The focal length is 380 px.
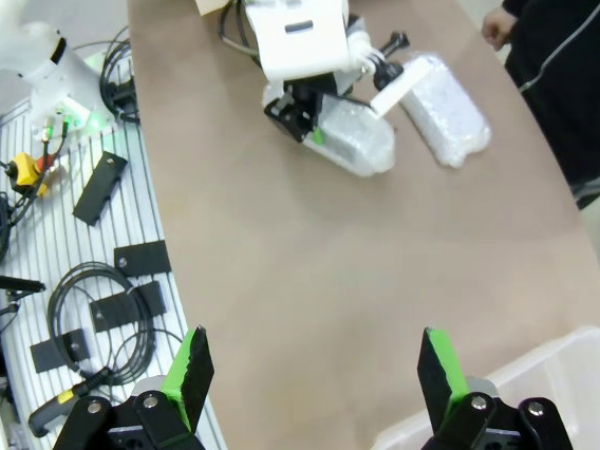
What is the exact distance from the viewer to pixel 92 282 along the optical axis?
2.137 feet

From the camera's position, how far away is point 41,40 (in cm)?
52.4

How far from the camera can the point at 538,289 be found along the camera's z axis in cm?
45.6

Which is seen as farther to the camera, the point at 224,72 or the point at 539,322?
the point at 224,72

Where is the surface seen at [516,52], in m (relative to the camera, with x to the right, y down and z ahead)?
(0.403, -0.321, 0.582)

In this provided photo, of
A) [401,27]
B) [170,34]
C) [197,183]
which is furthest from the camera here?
[170,34]

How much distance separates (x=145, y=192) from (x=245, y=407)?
450 millimetres

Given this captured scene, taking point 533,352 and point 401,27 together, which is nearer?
point 533,352

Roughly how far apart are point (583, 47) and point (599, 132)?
0.138m

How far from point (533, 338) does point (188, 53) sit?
27.52 inches

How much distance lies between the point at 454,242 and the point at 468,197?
6.9 centimetres

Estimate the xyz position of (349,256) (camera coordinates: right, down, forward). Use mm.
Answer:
(63, 40, 490)

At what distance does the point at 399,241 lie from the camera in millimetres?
489

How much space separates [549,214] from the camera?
478 mm

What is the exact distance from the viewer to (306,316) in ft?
1.560

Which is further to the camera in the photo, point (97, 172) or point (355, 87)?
point (97, 172)

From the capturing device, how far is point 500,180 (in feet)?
1.630

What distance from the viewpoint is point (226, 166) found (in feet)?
1.753

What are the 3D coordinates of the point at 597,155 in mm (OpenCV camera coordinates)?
(504, -118, 501)

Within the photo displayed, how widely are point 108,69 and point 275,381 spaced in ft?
2.394

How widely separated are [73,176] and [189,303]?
1.516 ft

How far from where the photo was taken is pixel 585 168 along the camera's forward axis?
1.801 feet

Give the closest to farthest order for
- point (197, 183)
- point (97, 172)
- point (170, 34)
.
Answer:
point (197, 183)
point (170, 34)
point (97, 172)
